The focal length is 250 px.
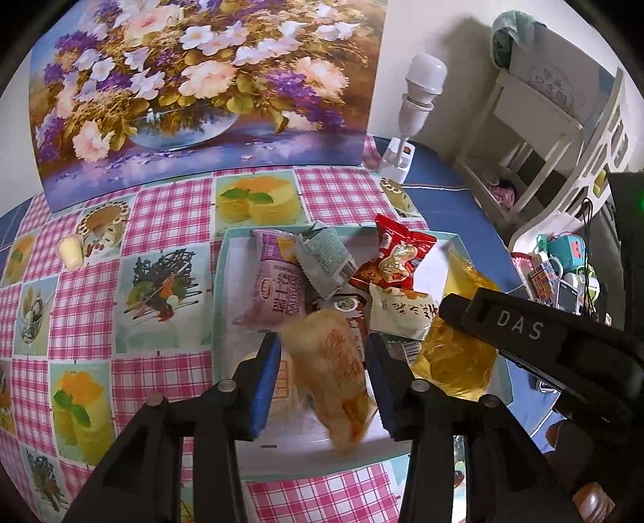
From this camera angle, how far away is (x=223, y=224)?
274 mm

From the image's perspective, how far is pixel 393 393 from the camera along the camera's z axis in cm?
7.5

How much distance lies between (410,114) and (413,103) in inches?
0.56

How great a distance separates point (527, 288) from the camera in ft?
1.06

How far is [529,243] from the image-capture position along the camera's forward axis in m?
0.36

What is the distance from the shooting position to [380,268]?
0.783ft

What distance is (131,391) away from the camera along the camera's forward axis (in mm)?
162

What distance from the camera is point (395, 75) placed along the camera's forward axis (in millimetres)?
333

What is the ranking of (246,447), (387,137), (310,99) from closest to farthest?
(246,447)
(310,99)
(387,137)

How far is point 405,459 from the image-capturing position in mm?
173

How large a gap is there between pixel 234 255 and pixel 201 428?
20.8cm

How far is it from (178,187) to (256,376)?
0.32 metres

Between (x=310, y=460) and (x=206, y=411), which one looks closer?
(x=206, y=411)

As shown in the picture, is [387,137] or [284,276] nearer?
[284,276]

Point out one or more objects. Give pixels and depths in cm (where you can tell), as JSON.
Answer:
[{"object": "red packet", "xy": [398, 256], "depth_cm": 22.7}, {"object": "white shelf", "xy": [563, 132]}, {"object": "white socket", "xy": [419, 100], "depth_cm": 19.8}, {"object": "beige swiss roll packet", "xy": [329, 362]}, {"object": "purple packet", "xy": [273, 281], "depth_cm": 20.3}, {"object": "flower painting", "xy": [201, 81], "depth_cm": 21.9}]

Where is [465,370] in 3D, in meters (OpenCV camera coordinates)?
(0.081, 0.052, 0.113)

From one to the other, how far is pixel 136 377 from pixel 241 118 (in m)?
0.34

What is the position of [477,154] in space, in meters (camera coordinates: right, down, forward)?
(0.428, -0.333, 0.514)
